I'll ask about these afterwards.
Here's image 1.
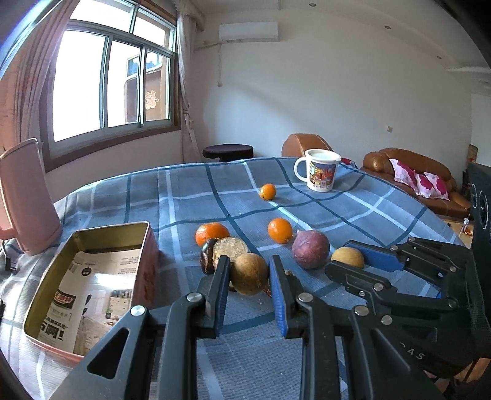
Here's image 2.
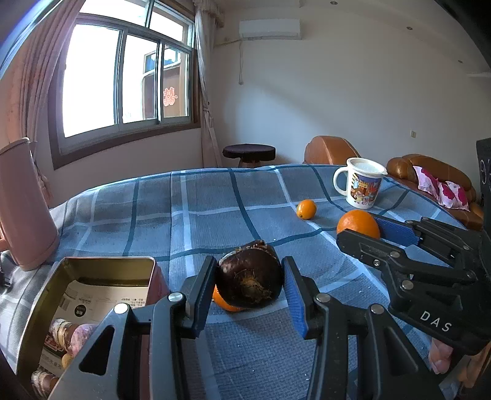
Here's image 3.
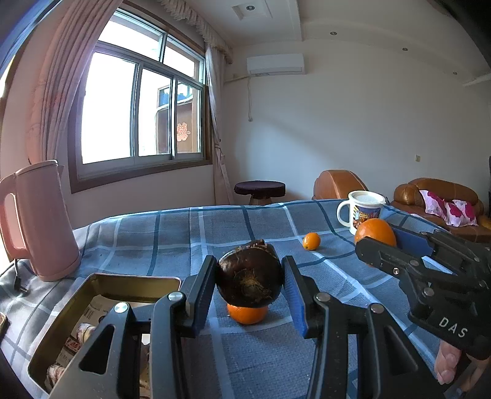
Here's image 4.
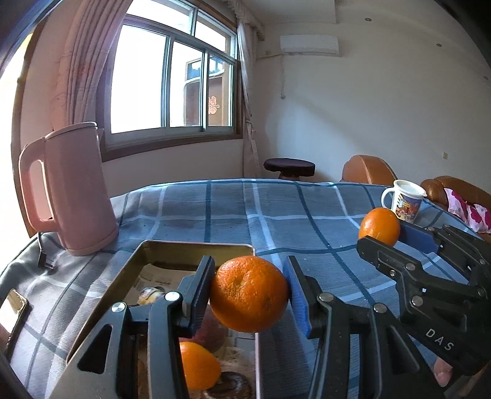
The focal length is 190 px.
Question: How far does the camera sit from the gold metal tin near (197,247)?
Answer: 8.8 inches

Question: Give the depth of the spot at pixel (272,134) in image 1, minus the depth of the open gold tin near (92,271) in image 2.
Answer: 88.5 inches

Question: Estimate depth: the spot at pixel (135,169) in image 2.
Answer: 50.7 inches

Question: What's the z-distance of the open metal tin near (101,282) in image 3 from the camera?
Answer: 7.7 inches

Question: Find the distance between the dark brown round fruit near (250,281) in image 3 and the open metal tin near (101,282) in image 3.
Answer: 9.4 inches

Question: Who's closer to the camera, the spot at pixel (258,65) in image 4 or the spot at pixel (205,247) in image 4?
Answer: the spot at pixel (205,247) in image 4

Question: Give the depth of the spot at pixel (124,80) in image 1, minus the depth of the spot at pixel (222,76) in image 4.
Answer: -28.5 inches

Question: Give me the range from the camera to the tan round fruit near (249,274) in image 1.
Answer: 4.2 inches

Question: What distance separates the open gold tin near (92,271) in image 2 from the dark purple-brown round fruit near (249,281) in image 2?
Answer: 8.1 inches

